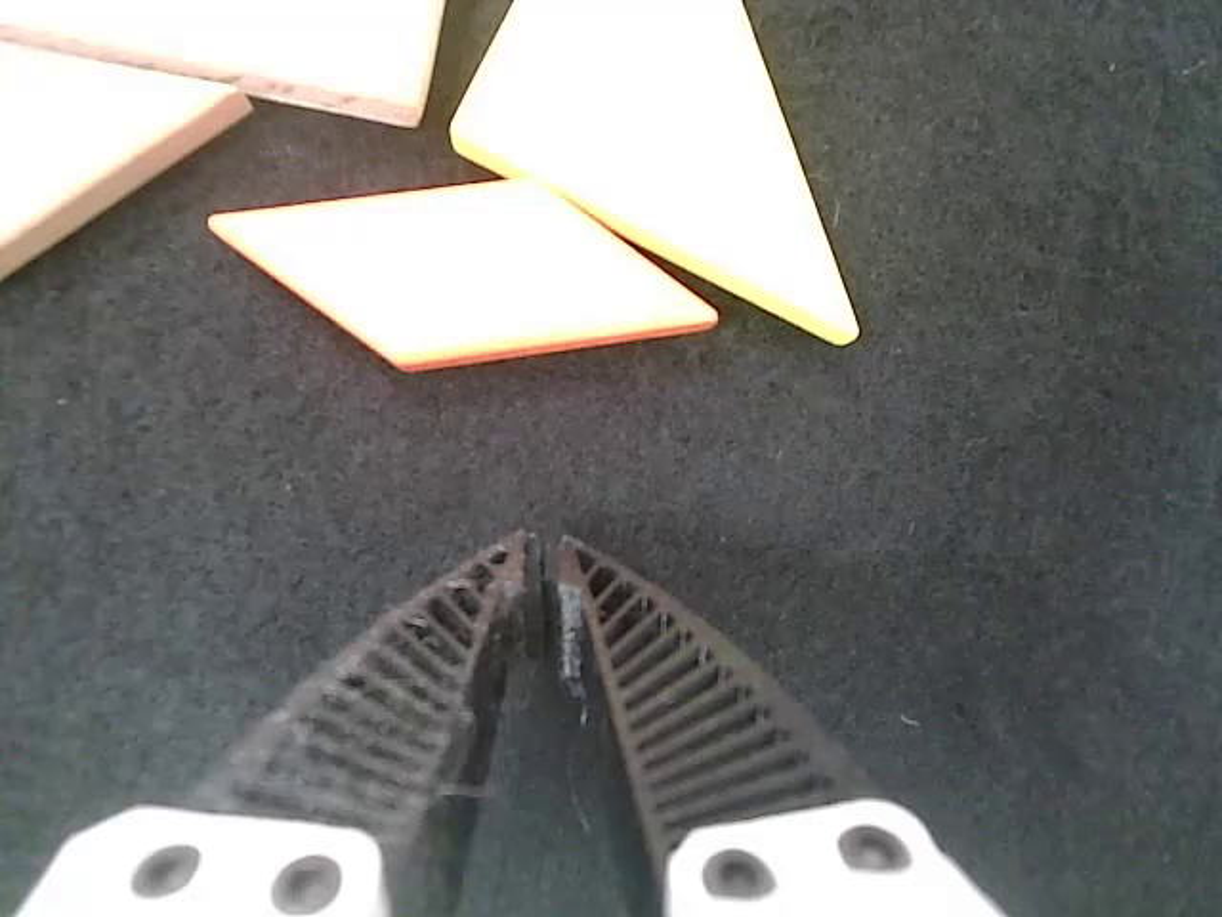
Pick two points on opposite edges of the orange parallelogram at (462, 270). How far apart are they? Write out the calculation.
Actual span ≈ 2.6 cm
Edges: (453, 185), (473, 362)
Span in pixels = √((473 - 453)² + (362 - 185)²) = 178 px
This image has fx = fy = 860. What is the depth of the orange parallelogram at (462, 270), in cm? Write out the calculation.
Depth = focal length · actual span / span in pixels = 860 · 2.6 / 178 = 12.6 cm
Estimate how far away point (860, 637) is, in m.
0.14
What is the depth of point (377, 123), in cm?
13.3
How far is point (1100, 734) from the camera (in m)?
0.14
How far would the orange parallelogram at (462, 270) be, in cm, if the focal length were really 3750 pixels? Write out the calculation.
Depth = focal length · actual span / span in pixels = 3750 · 2.6 / 178 = 54.8 cm
